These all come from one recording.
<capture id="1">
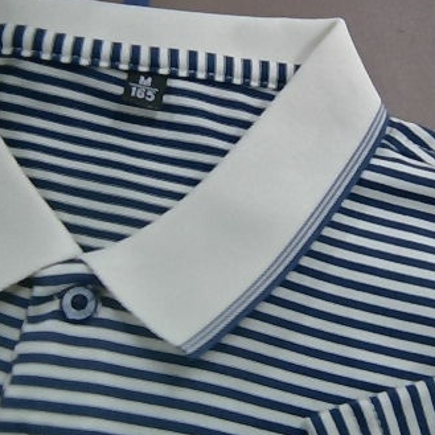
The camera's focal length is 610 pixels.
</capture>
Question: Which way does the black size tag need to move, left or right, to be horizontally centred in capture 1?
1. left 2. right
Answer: 2

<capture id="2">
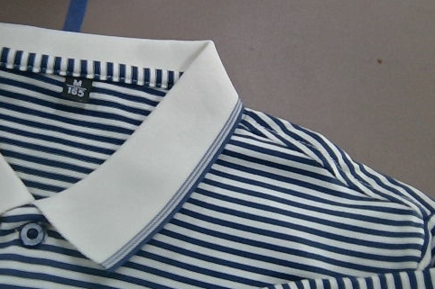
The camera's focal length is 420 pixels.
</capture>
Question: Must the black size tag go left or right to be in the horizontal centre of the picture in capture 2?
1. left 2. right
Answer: 2

